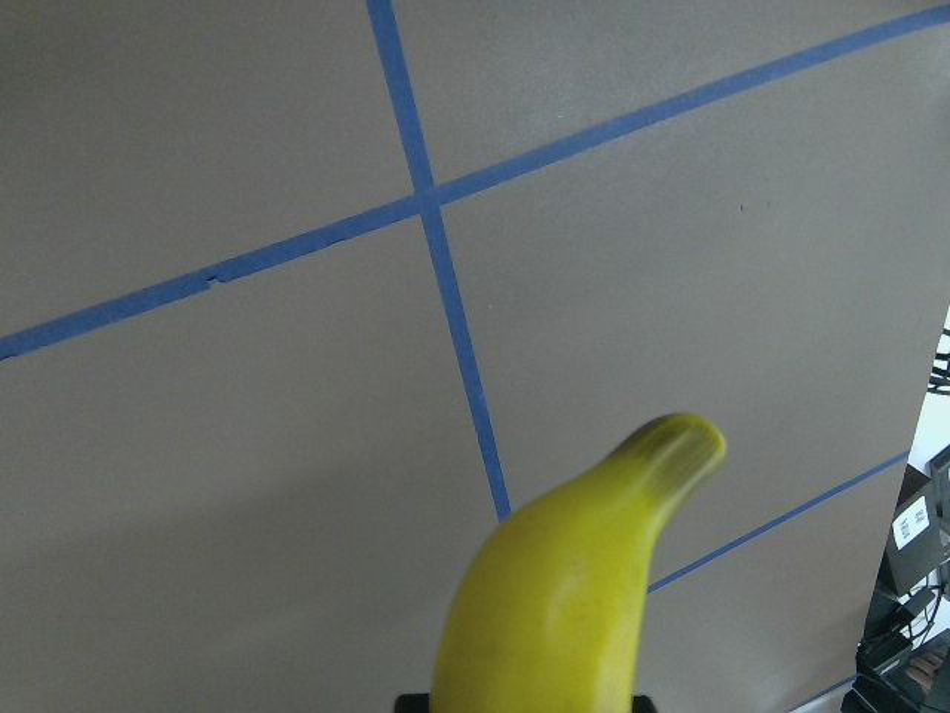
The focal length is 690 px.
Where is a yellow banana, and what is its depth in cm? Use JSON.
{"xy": [545, 615], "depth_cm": 14.2}
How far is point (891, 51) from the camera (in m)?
0.392
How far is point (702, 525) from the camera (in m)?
0.563
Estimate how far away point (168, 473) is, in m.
0.341
